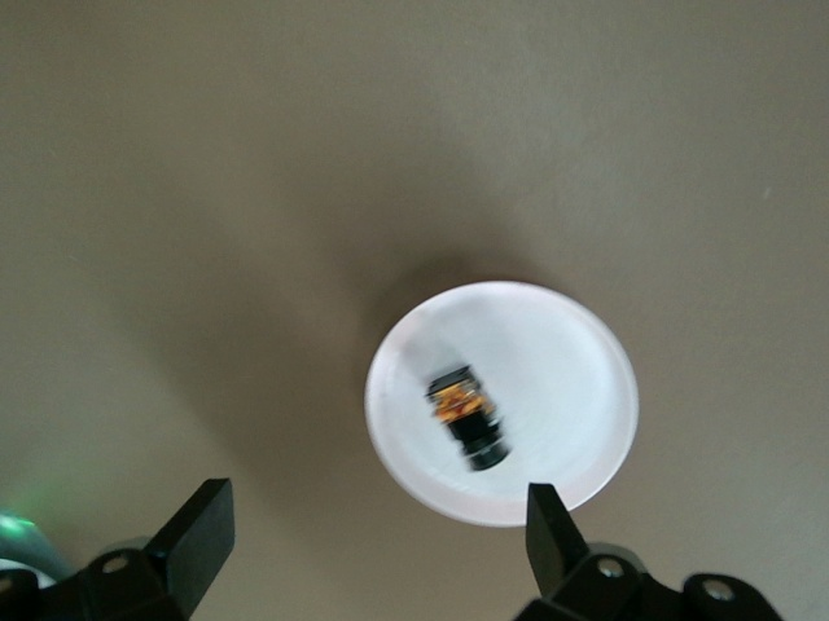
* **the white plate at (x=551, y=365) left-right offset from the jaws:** 4.1 in right
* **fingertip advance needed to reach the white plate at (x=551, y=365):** 7.3 in
